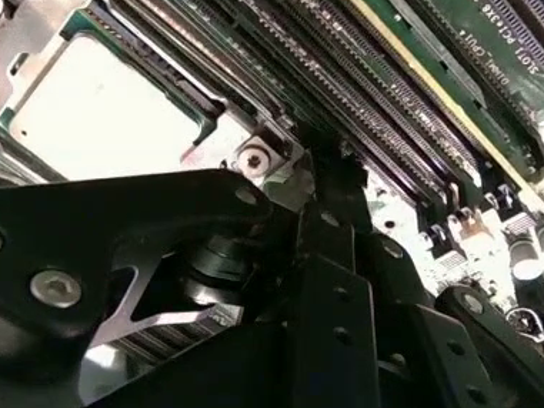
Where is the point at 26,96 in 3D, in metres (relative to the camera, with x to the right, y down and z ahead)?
(-0.063, -0.028, 0.147)

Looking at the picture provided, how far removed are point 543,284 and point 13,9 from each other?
0.163 metres

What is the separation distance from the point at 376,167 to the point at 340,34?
0.124 ft

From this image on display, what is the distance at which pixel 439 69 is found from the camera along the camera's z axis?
128 mm

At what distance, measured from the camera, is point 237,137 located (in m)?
0.147

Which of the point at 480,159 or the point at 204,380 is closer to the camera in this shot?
the point at 204,380

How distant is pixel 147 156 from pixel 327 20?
0.060 meters

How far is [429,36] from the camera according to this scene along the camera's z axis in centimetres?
12.5

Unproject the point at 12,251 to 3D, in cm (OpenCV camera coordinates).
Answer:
(-3.4, 0.6, 7.5)

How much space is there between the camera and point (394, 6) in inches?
4.70

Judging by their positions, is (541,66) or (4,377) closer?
(4,377)

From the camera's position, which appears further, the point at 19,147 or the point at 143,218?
the point at 19,147

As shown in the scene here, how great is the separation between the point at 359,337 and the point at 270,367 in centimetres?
1.4

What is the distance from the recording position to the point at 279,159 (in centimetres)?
15.4

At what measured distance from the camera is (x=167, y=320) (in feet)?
0.352

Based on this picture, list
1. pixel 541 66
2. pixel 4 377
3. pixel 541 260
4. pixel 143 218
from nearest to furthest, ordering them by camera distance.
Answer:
1. pixel 4 377
2. pixel 143 218
3. pixel 541 66
4. pixel 541 260

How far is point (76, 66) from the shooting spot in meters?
0.139

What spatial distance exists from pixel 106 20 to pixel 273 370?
0.095 m

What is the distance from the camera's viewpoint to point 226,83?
142mm

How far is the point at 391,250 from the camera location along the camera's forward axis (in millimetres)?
123

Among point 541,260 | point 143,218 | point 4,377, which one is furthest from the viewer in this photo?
point 541,260

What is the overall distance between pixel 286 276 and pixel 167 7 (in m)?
0.070

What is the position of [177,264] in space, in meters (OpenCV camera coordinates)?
(-0.018, 0.012, 0.108)
